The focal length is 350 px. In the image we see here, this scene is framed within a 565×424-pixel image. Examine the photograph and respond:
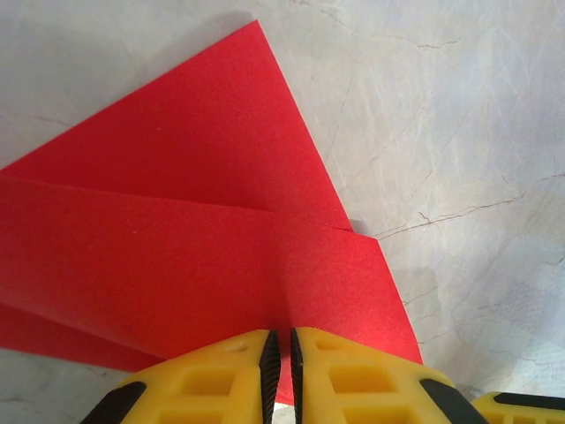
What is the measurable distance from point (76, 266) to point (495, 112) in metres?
0.133

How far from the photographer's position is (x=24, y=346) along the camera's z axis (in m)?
0.061

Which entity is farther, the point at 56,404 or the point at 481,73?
the point at 481,73

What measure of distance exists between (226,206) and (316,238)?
0.087 feet

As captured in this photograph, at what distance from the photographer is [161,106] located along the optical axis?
2.46 inches

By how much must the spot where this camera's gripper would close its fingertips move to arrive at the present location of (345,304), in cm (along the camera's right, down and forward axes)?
(1.8, -0.9, 0.5)

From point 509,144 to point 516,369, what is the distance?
0.139 metres

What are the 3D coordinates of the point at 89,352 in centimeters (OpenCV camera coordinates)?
(-3.6, 2.7, 6.7)

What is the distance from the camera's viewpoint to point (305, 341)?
0.258ft

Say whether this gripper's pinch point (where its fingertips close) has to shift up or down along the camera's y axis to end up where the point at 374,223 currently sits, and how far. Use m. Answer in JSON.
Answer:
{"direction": "up", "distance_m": 0.032}

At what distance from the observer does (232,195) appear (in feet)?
0.243

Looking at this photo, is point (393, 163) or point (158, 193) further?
point (393, 163)

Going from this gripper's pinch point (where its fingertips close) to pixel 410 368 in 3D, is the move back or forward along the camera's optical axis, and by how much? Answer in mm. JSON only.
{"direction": "back", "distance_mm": 27}

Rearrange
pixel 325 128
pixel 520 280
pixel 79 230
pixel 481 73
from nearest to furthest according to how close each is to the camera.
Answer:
pixel 79 230 < pixel 325 128 < pixel 481 73 < pixel 520 280

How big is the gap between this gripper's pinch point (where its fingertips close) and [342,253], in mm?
30

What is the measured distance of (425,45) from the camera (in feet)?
0.306

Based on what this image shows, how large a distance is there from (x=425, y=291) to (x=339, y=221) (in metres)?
0.057

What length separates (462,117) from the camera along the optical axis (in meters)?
0.110

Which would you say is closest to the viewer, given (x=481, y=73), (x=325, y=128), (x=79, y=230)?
(x=79, y=230)

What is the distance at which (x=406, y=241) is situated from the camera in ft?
0.365

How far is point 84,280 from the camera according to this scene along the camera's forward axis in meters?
0.062

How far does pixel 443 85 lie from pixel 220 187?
0.075 meters

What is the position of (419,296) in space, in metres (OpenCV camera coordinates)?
(0.051, 0.030, 0.123)

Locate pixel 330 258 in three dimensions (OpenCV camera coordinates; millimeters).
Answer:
(14, 12, 92)

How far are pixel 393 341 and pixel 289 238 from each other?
2.24 inches

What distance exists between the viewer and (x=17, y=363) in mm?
62
